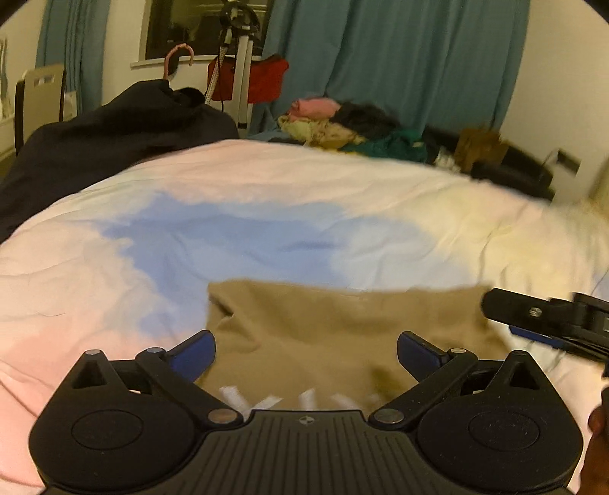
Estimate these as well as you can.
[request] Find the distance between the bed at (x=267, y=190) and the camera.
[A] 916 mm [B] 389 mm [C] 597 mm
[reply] [B] 389 mm
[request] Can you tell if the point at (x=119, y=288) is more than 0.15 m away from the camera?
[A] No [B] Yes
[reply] [B] Yes
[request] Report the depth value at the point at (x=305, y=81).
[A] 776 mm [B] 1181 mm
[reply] [B] 1181 mm
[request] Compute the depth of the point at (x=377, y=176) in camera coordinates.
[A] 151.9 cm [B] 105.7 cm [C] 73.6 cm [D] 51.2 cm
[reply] [D] 51.2 cm
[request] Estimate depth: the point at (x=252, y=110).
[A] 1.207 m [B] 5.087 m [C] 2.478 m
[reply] [A] 1.207 m
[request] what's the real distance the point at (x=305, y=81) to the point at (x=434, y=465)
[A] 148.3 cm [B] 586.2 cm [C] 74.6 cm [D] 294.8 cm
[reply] [A] 148.3 cm
